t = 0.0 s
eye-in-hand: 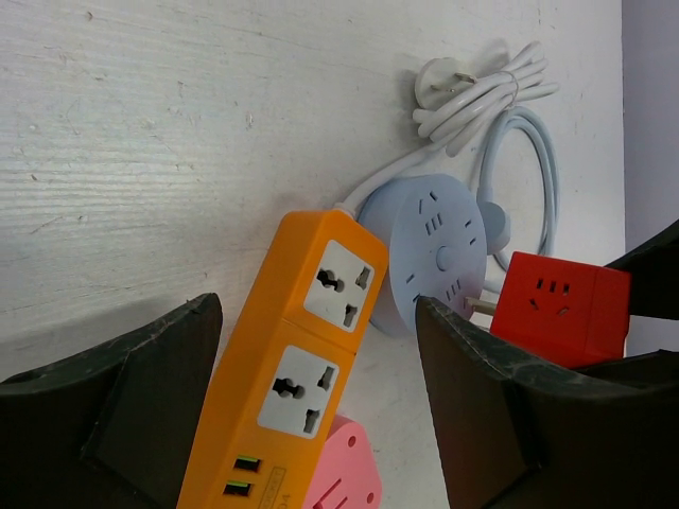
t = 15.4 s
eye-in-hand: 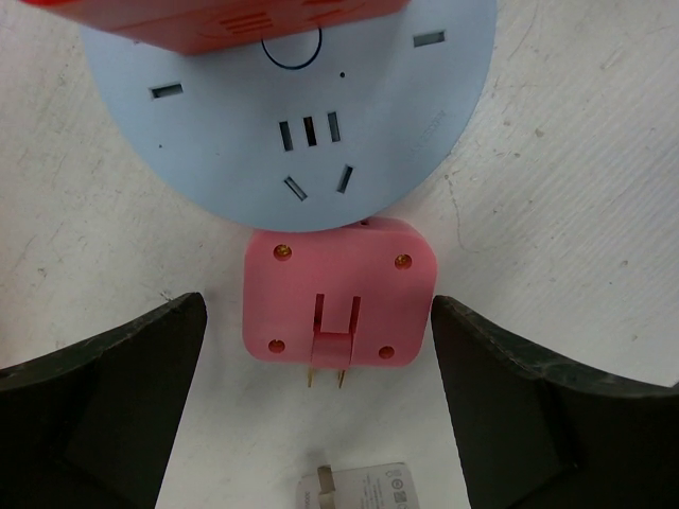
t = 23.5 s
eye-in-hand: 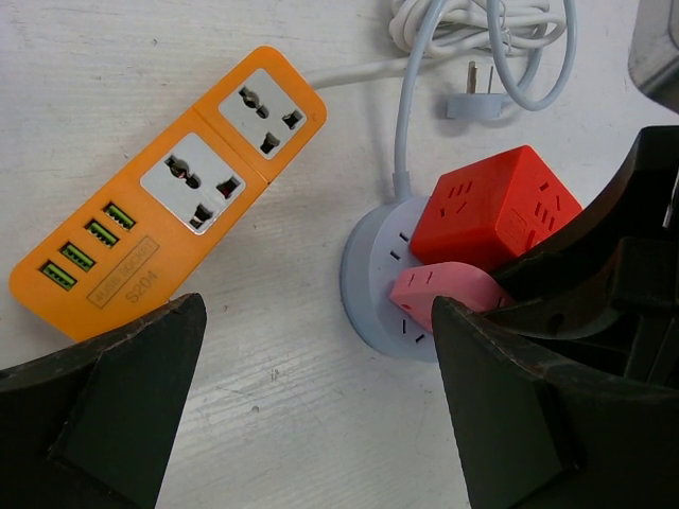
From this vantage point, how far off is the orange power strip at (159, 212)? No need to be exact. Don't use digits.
One hundred seventy-three millimetres.
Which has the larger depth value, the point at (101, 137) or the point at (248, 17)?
The point at (248, 17).
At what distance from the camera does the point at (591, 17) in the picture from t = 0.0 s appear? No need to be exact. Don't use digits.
Four hundred eighty-two millimetres.
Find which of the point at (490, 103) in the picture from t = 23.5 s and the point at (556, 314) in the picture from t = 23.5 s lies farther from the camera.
The point at (490, 103) in the picture from t = 23.5 s.
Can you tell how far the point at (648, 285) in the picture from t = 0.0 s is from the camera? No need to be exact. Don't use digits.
Two hundred twenty-one millimetres.
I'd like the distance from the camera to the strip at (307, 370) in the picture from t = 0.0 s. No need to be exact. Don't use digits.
One hundred seventy-nine millimetres.
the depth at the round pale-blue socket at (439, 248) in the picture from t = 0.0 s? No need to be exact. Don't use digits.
Two hundred forty-three millimetres.
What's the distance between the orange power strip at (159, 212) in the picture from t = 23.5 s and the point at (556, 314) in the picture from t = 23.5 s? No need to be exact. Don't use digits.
One hundred fifty-seven millimetres.
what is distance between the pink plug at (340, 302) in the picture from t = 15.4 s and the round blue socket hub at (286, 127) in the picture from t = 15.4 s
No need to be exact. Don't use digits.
Sixty-two millimetres.
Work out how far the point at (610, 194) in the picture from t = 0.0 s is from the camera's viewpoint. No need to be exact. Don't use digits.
Five hundred forty-nine millimetres.
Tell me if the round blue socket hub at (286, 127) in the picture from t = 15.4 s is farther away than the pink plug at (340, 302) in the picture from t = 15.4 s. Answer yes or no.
No.
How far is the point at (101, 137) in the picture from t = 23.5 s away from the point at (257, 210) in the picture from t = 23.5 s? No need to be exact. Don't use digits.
Eighty-one millimetres.
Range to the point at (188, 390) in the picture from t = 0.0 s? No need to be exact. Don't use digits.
One hundred eighteen millimetres.
